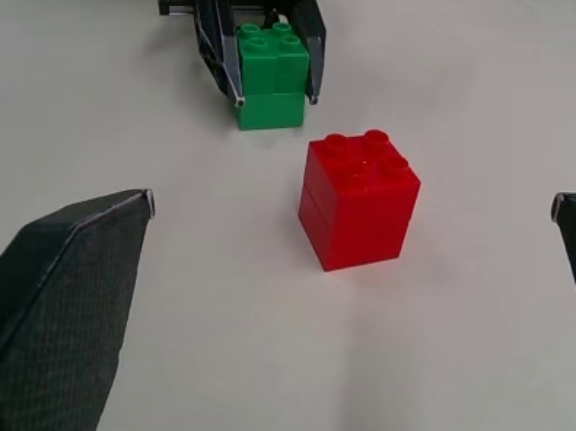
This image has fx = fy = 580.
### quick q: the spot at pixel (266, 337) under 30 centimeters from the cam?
Yes.

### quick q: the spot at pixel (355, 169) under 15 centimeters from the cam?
No.

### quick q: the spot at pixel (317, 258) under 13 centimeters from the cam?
No.

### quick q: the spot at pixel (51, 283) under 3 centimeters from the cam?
No.

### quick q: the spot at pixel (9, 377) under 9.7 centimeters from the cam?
Yes.

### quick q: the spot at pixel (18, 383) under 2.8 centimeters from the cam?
No.

